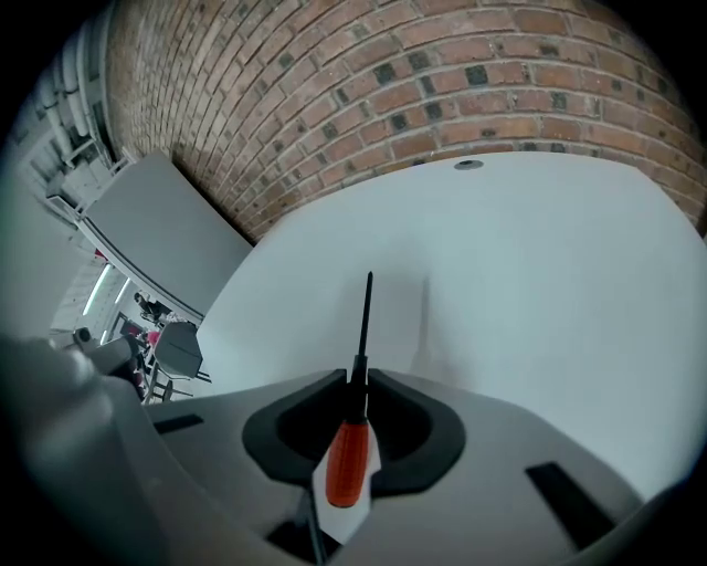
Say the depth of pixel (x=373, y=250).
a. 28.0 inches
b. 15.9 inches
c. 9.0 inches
c

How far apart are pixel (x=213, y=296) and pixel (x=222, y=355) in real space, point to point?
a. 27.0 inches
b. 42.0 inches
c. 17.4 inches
a

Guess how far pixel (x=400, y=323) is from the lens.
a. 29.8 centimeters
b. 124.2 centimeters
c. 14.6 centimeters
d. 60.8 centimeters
c

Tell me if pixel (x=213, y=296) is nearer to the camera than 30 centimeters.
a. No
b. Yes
a

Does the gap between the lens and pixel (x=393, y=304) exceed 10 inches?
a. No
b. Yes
a

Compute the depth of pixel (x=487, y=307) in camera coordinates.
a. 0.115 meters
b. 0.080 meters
a

